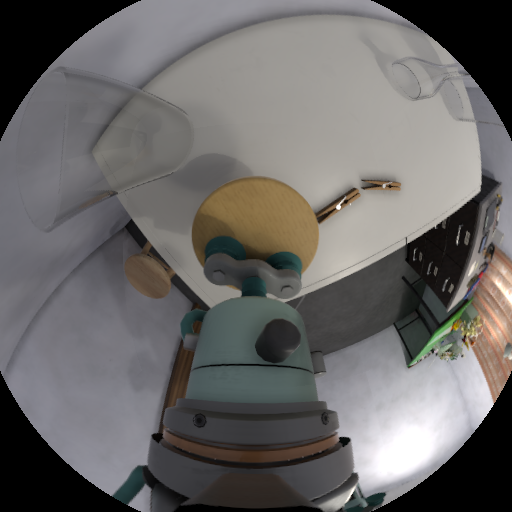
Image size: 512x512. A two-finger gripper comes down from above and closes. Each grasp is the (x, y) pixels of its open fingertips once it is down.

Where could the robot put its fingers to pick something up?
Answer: [[380, 196], [381, 172]]

